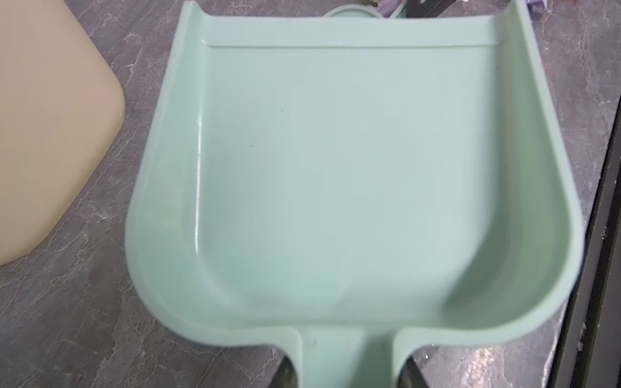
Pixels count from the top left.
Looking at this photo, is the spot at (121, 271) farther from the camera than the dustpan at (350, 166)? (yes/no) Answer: Yes.
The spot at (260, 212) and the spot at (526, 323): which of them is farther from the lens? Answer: spot at (260, 212)
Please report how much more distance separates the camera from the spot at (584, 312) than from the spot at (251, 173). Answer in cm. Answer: 9.1
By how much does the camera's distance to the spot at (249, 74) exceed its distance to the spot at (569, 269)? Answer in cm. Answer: 5.8
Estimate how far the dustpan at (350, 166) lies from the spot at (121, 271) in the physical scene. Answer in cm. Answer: 21.6
